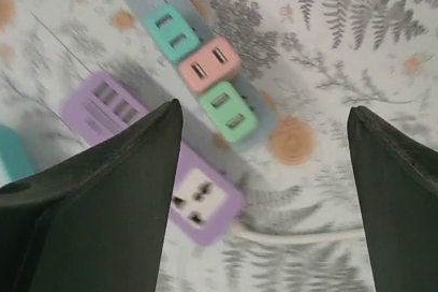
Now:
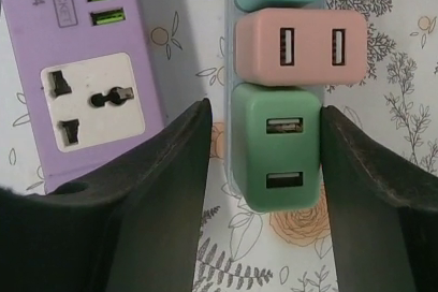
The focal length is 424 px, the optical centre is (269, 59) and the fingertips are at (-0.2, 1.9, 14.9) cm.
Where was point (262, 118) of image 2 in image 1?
[208, 104]
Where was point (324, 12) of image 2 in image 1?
[204, 47]
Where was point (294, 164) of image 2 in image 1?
[234, 112]
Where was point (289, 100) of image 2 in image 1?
[215, 90]
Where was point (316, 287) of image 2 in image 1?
[327, 177]
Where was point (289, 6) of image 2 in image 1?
[188, 55]
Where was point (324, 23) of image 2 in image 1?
[207, 50]
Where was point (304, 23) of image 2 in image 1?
[199, 57]
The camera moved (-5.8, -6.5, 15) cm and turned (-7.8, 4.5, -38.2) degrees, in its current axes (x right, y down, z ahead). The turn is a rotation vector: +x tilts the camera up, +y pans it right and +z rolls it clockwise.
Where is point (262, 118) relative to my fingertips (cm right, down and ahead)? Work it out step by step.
Same point in image 1: (208, 104)
Lens distortion: small
Without the rotation = (208, 104) rotated by (7.8, -4.5, 38.2) degrees = (179, -8)
Shift in y = -8 - 118 = -126 px
Pixels from centre = -8 - 59 = -67 px
Depth = (focal length * move down - pixels from centre * move ahead) / shift = (424 * (-6.5) - (-67) * 15) / (-126) = (-2756 - (-1005)) / (-126) = -1751 / (-126) = 13.9 cm
Right of the camera = (x - centre x) * depth / focal length = (262 - 269) * 13.9 / 424 = -0.2 cm
Down from the camera = (y - centre y) * depth / focal length = (118 - 59) * 13.9 / 424 = 1.9 cm
Offset = (right, down, depth) - fingertips = (-0.2, 1.9, 13.9) - (-0.2, 1.9, 14.9) = (0.0, 0.0, -1.0) cm
Between the fingers? yes
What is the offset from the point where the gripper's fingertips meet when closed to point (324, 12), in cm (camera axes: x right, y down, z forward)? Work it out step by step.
Same point in image 1: (204, 47)
Lens distortion: small
Without the rotation = (204, 47) rotated by (7.8, -4.5, 38.2) degrees = (211, -58)
Shift in x = 211 - 324 = -113 px
Pixels from centre = 211 - 269 = -58 px
Depth = (focal length * move right - pixels from centre * move ahead) / shift = (424 * (-5.8) - (-58) * 15) / (-113) = (-2459.2 - (-870)) / (-113) = -1589.2 / (-113) = 14.1 cm
Right of the camera = (x - centre x) * depth / focal length = (324 - 269) * 14.1 / 424 = 1.8 cm
Down from the camera = (y - centre y) * depth / focal length = (12 - 59) * 14.1 / 424 = -1.6 cm
Offset = (right, down, depth) - fingertips = (1.8, -1.6, 14.1) - (-0.2, 1.9, 14.9) = (2.0, -3.5, -0.8) cm
Between the fingers? no
